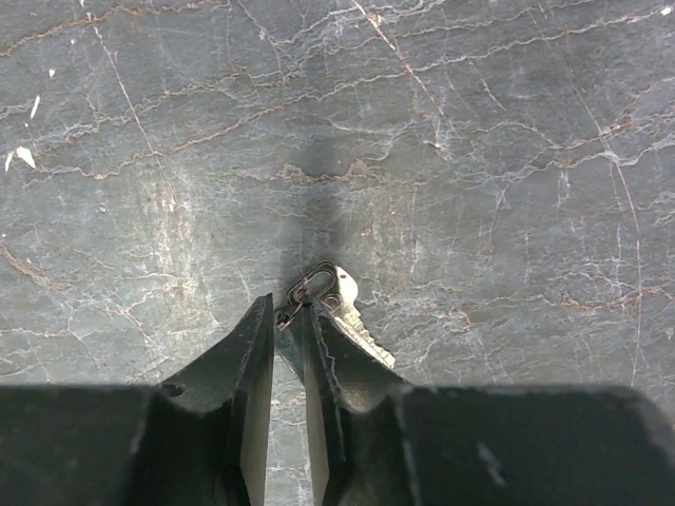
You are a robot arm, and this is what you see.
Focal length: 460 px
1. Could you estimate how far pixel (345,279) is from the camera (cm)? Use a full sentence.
The estimated depth of pixel (345,279) from the camera is 16.7 centimeters.
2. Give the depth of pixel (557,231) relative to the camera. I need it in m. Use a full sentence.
From where the picture was taken, pixel (557,231) is about 0.168 meters away.
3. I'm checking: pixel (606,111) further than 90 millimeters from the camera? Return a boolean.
true
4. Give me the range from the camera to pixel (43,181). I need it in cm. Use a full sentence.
Pixel (43,181) is at a depth of 15.1 centimeters.
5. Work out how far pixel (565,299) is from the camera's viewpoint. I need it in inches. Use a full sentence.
The range from the camera to pixel (565,299) is 6.9 inches.
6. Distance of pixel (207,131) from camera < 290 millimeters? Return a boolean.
true
